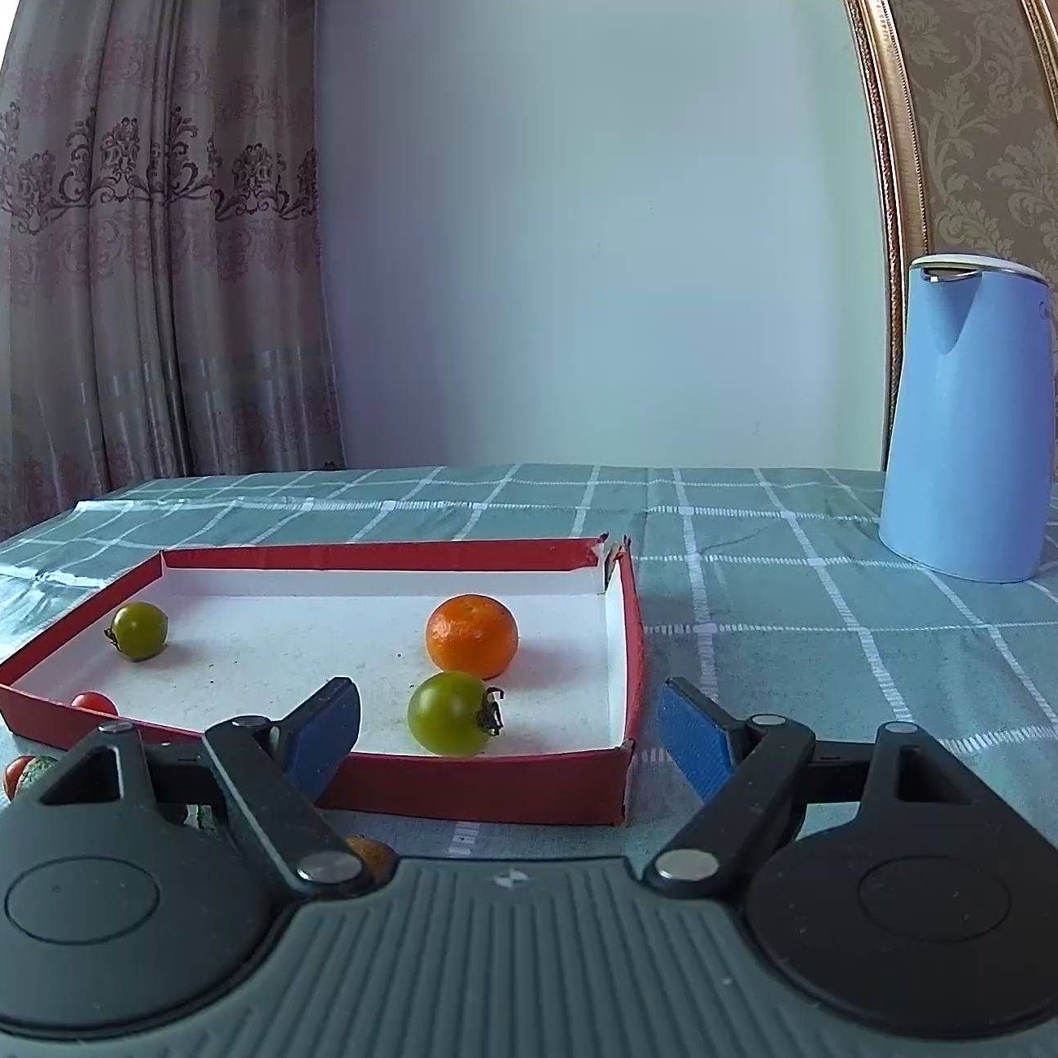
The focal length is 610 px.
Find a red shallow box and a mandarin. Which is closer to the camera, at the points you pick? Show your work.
Red shallow box: pixel (264, 626), depth ≈ 34.3 cm
Mandarin: pixel (473, 633), depth ≈ 27.4 cm
Compare the depths: 27.4 < 34.3
Answer: mandarin
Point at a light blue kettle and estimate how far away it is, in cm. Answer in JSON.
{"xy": [970, 461], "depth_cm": 33.2}
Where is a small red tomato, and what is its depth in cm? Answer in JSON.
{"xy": [89, 699], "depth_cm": 22.8}
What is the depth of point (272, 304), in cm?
124.3
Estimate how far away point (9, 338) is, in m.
0.726
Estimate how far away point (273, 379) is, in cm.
129.4
